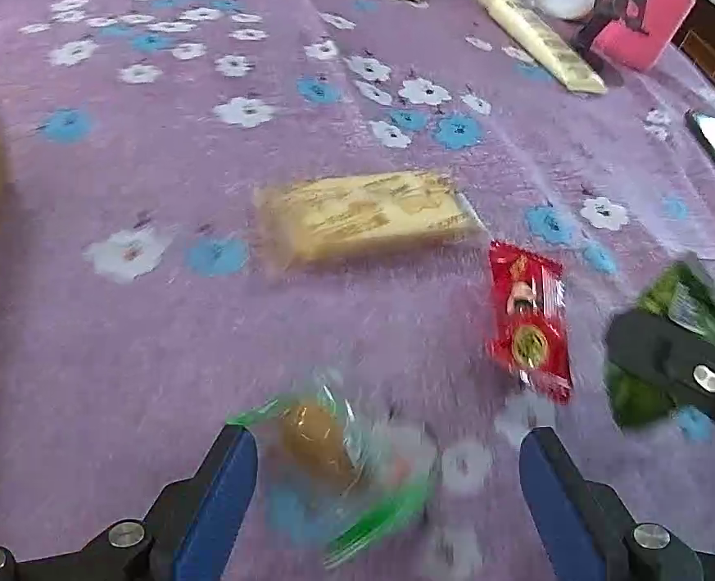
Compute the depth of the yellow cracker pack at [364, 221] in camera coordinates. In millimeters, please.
180 millimeters or so.
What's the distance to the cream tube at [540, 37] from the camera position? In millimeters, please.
It's roughly 341 millimeters from the lens.
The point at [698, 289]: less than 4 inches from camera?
Nope.
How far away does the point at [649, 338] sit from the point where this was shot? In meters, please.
It's roughly 0.130 meters from the lens.
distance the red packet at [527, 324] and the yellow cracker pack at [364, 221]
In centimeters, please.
Just about 6.8 centimeters.
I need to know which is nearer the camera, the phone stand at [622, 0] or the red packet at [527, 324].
That's the red packet.
